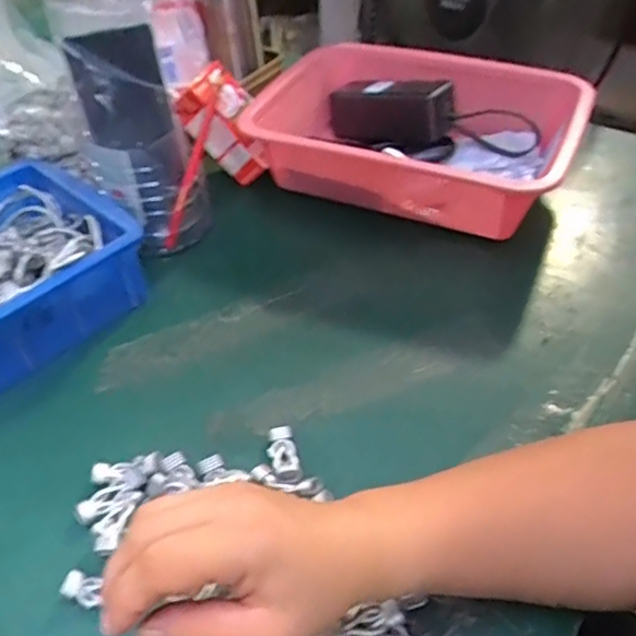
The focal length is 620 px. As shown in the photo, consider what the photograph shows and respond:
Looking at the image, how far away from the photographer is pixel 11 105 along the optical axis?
0.592 meters

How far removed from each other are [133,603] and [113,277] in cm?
29.2

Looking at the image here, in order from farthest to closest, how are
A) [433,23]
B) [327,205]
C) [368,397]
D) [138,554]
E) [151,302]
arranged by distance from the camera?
[433,23] > [327,205] > [151,302] > [368,397] > [138,554]

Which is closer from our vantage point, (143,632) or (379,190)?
(143,632)

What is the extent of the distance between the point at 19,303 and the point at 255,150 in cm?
26.4

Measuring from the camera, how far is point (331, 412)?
0.439 meters

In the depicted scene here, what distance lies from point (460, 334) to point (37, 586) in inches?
13.38

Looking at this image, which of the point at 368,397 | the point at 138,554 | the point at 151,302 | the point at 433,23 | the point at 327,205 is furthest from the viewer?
the point at 433,23

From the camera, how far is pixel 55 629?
1.106ft

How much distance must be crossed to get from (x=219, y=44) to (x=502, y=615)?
622 millimetres

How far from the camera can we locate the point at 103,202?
1.690ft

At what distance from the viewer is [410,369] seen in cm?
46.0

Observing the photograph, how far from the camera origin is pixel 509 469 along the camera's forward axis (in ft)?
1.113

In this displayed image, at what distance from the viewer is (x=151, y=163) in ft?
1.713

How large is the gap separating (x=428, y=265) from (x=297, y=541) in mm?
407

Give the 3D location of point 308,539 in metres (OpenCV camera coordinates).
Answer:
(-0.004, 0.094, 0.263)

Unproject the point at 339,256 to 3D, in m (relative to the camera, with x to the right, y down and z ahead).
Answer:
(0.023, -0.066, 0.664)

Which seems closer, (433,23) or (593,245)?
(593,245)

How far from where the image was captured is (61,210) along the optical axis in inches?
21.80

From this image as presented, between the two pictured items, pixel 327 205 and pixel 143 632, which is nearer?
pixel 143 632

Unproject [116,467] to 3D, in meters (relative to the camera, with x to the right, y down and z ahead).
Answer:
(-0.134, 0.099, 0.410)

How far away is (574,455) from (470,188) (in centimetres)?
23.8

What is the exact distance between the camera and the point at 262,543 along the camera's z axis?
25.2cm
